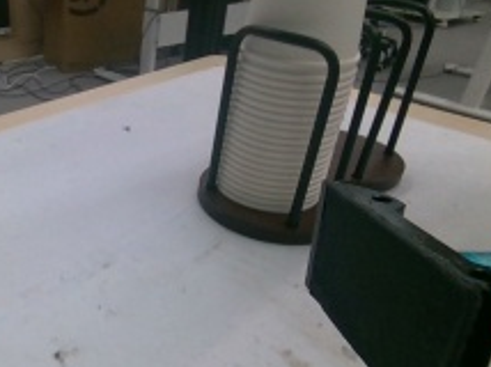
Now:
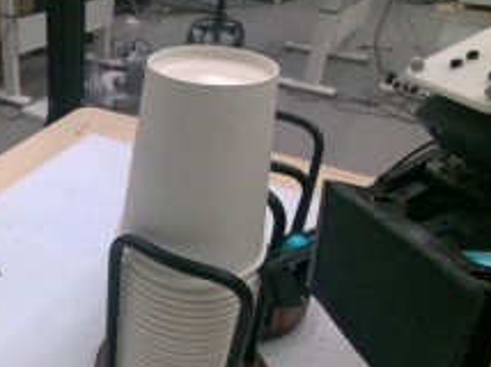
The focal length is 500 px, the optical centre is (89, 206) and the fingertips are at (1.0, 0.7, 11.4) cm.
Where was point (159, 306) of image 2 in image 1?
[267, 90]
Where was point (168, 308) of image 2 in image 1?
[274, 91]
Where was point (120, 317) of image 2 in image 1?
[230, 116]
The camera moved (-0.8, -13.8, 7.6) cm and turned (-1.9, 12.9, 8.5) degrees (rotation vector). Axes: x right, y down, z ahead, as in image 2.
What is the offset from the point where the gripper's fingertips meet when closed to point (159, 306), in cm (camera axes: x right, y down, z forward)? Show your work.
In image 1: (267, 90)
Lens distortion: small
With the camera's turn undone = (267, 90) rotated by (1.9, -12.9, -8.5) degrees = (130, 62)
Disparity in y = 62 - 306 = -244 px
Pixels from centre = 62 - 206 = -144 px
Depth = (focal length * move down - pixels from centre * move ahead) / disparity = (500 * (-13.8) - (-144) * 7.6) / (-244) = (-6900 - (-1094.4)) / (-244) = -5805.6 / (-244) = 23.8 cm
Right of the camera = (x - centre x) * depth / focal length = (159 - 89) * 23.8 / 500 = 3.3 cm
Down from the camera = (y - centre y) * depth / focal length = (306 - 206) * 23.8 / 500 = 4.8 cm
Offset = (right, down, depth) - fingertips = (3.3, 4.8, 23.8) - (1.0, 0.7, 11.4) = (2.3, 4.1, 12.4) cm
Between the fingers? no
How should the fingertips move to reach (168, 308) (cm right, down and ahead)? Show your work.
In image 1: (274, 91)
Lens distortion: small
With the camera's turn undone = (274, 91) rotated by (1.9, -12.9, -8.5) degrees = (136, 63)
Disparity in y = 63 - 308 = -245 px
Pixels from centre = 63 - 206 = -143 px
Depth = (focal length * move down - pixels from centre * move ahead) / disparity = (500 * (-13.8) - (-143) * 7.6) / (-245) = (-6900 - (-1086.8)) / (-245) = -5813.2 / (-245) = 23.7 cm
Right of the camera = (x - centre x) * depth / focal length = (168 - 89) * 23.7 / 500 = 3.7 cm
Down from the camera = (y - centre y) * depth / focal length = (308 - 206) * 23.7 / 500 = 4.8 cm
Offset = (right, down, depth) - fingertips = (3.7, 4.8, 23.7) - (1.0, 0.7, 11.4) = (2.7, 4.1, 12.3) cm
Between the fingers? no
